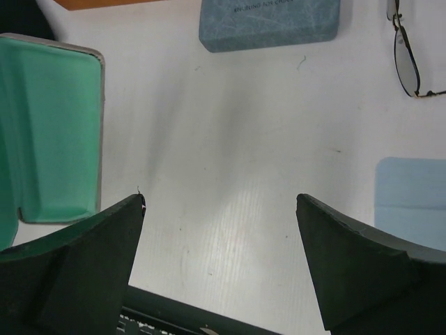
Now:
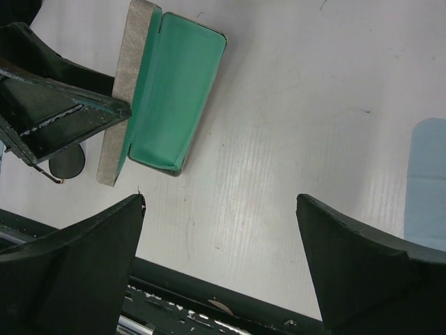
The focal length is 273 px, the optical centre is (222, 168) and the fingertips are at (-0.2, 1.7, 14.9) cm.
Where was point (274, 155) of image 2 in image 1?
[261, 187]
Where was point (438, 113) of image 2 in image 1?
[394, 153]
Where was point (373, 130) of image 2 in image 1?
[344, 166]
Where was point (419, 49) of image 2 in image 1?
[375, 103]
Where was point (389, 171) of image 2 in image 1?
[360, 201]
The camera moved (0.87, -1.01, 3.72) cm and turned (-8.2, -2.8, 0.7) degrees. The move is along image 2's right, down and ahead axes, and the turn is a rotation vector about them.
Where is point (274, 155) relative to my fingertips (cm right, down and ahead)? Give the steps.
In image 1: (261, 187)
Lens distortion: small
With the camera's turn undone = (261, 187) rotated by (8.2, 2.8, -0.7) degrees = (275, 147)
Parallax in y = 147 − 155 = -8 px, too small to triangulate
Estimated depth ≈ 28.0 cm
Right of the camera = (x − centre x) × depth / focal length = (274 − 222) × 28.0 / 273 = 5.3 cm
Down from the camera = (y − centre y) × depth / focal length = (155 − 168) × 28.0 / 273 = -1.3 cm
From the fingertips = (right, down, depth) − fingertips = (5.3, -1.3, 28.0) − (-0.2, 1.7, 14.9) = (5.5, -3.0, 13.1) cm
Would closing now pinch that exact spot? no
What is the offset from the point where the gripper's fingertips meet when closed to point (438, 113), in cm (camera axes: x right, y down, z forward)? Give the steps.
In image 1: (394, 153)
Lens distortion: small
With the camera's turn undone = (394, 153) rotated by (8.2, 2.8, -0.7) degrees = (416, 110)
Parallax in x = 416 − 438 = -22 px
Pixels from centre = 416 − 222 = 194 px
Depth = (focal length × move right − pixels from centre × move ahead) / parallax = (273 × 0.87 − 194 × 3.72) / (-22) = (237.51 − 721.68) / (-22) = -484.17 / (-22) = 22.0 cm
Right of the camera ≈ 17.6 cm
Down from the camera ≈ -4.5 cm
From the fingertips = (right, down, depth) − fingertips = (17.6, -4.5, 22.0) − (-0.2, 1.7, 14.9) = (17.8, -6.2, 7.1) cm
Would closing now pinch that exact spot? no
